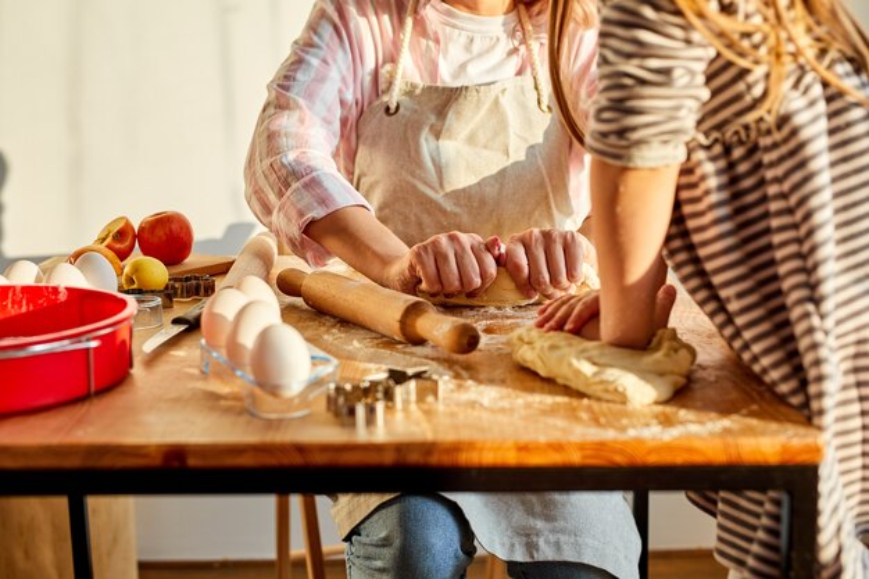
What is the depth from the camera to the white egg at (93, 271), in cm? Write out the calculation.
Opposite edges: (84, 253), (113, 291)
Actual size parallel to the image plane ≈ 5.7 cm
Size in pixels = √((113 − 84)² + (291 − 253)²) = 48 px
Focal length ≈ 960 px
Depth = focal length × actual size ÷ size in pixels = 960 × 5.7 ÷ 48 = 114.0 cm
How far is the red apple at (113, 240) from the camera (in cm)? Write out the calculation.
Opposite edges: (128, 217), (107, 248)
Actual size parallel to the image plane ≈ 6.4 cm
Size in pixels = √((128 − 107)² + (248 − 217)²) = 37 px
Depth = focal length × actual size ÷ size in pixels = 960 × 6.4 ÷ 37 = 166.1 cm
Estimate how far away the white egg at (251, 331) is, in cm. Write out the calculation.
Opposite edges: (273, 303), (232, 365)
Actual size parallel to the image plane ≈ 6.4 cm
Size in pixels = √((273 − 232)² + (365 − 303)²) = 74 px
Depth = focal length × actual size ÷ size in pixels = 960 × 6.4 ÷ 74 = 83.0 cm
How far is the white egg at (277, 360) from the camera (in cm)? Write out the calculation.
Opposite edges: (281, 322), (281, 397)
Actual size parallel to the image plane ≈ 6.0 cm
Size in pixels = 397 − 322 = 75 px
Depth = focal length × actual size ÷ size in pixels = 960 × 6.0 ÷ 75 = 76.8 cm
